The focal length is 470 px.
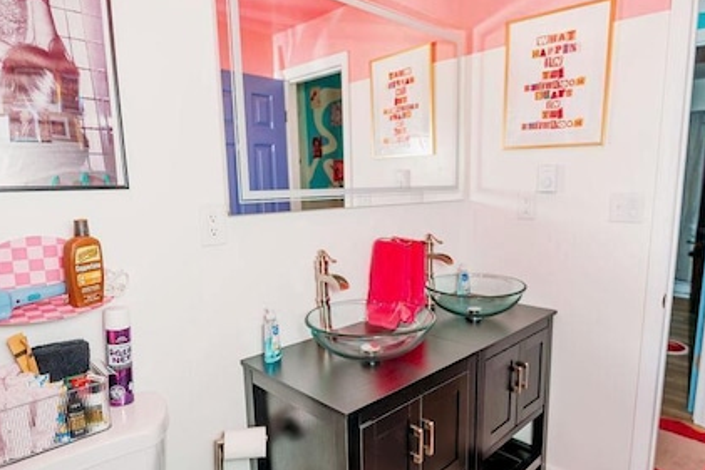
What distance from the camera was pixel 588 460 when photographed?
1.91m

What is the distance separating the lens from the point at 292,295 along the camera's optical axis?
62.0 inches

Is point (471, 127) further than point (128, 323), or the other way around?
point (471, 127)

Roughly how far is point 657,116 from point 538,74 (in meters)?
0.48

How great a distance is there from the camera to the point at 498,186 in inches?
83.2

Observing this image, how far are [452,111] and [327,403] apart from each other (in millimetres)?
1451

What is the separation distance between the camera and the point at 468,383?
150cm

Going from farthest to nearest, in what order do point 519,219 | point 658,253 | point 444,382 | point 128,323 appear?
point 519,219, point 658,253, point 444,382, point 128,323

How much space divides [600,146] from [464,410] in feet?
3.69

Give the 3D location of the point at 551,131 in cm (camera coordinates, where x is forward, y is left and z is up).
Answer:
(192, -81, 42)

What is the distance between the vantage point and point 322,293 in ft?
5.28

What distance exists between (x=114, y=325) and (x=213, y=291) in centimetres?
30

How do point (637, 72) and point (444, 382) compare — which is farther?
point (637, 72)

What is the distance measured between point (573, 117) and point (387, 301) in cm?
103

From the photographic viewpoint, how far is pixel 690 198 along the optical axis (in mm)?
4655

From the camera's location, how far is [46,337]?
43.5 inches

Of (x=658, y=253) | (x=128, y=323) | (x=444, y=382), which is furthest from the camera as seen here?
(x=658, y=253)

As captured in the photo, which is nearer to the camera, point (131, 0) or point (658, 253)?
point (131, 0)

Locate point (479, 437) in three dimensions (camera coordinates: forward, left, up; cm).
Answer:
(159, -45, -71)

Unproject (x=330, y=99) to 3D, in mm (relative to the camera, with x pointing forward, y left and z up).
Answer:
(1662, 71, 461)

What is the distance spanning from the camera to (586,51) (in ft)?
5.91

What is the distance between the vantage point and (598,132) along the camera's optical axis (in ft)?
5.89

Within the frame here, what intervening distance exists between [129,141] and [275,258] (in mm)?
530
